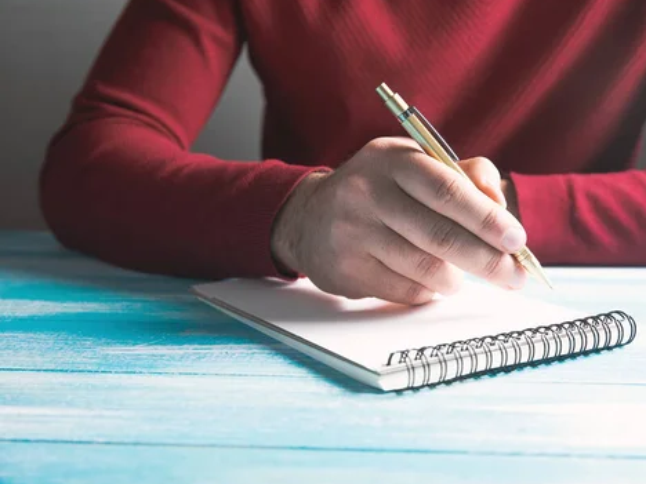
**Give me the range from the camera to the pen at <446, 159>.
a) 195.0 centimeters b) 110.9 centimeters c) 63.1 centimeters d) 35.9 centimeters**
c) 63.1 centimeters

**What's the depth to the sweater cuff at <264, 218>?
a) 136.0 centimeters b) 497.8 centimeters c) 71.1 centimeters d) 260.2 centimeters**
c) 71.1 centimeters

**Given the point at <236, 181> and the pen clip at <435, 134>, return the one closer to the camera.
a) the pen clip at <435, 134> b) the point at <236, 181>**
a) the pen clip at <435, 134>

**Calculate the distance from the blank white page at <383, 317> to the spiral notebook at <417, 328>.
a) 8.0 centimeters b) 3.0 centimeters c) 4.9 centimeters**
b) 3.0 centimeters

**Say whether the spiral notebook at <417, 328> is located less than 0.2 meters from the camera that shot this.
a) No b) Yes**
a) No

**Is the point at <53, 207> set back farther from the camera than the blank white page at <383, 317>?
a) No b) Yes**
b) Yes

